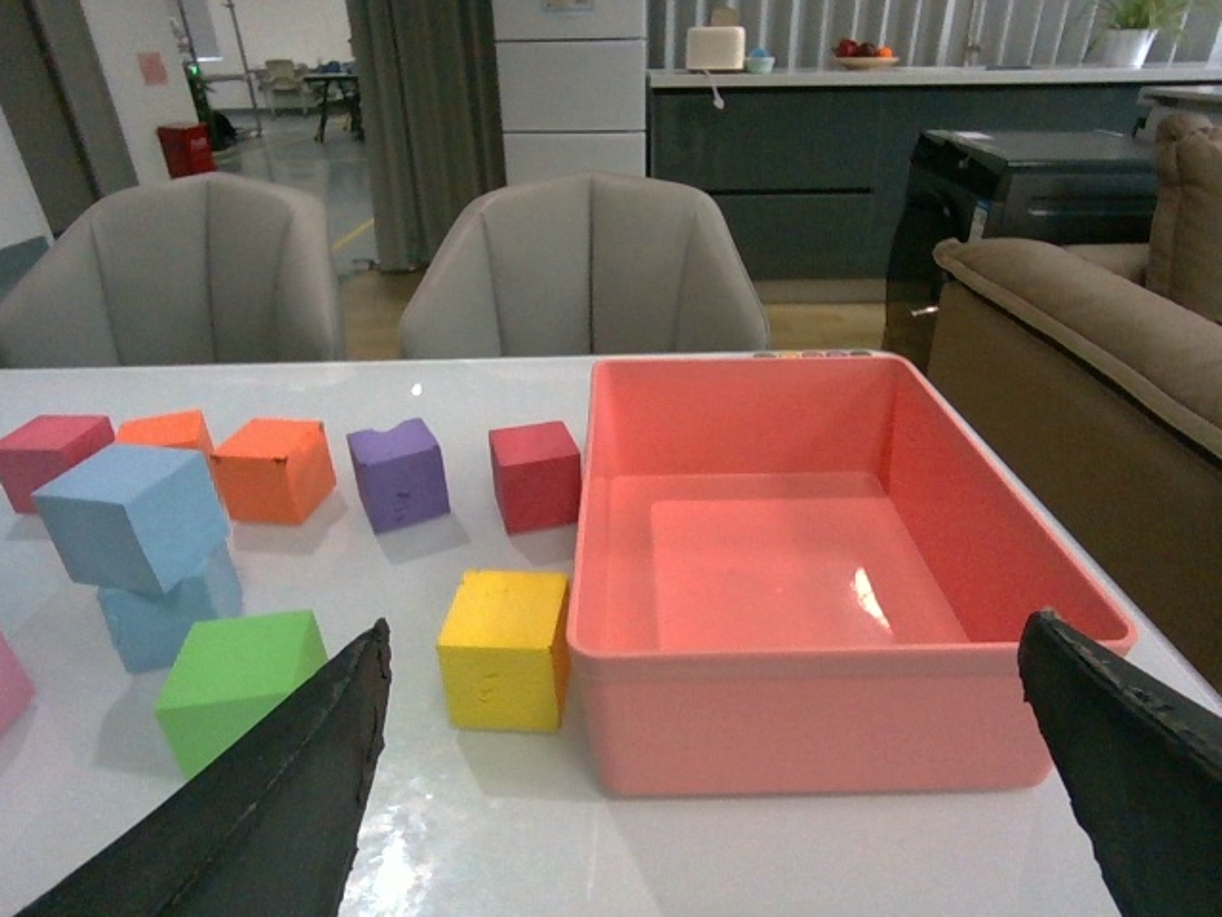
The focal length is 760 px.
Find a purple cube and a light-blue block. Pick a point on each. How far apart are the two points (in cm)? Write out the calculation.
Purple cube: at (401, 472), depth ~ 55.9 cm
Light-blue block: at (134, 516), depth ~ 39.1 cm
Offset in the image plane ~ 9.6 cm
Depth offset = 55.9 - 39.1 = 16.8 cm
Distance = sqrt(offset in the image plane**2 + depth offset**2) = sqrt(9.6**2 + 16.8**2) = 19.3 cm
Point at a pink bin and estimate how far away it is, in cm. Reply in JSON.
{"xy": [812, 577], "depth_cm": 52.1}
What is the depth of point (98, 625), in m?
0.49
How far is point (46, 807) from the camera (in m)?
0.38
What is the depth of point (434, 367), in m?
0.86
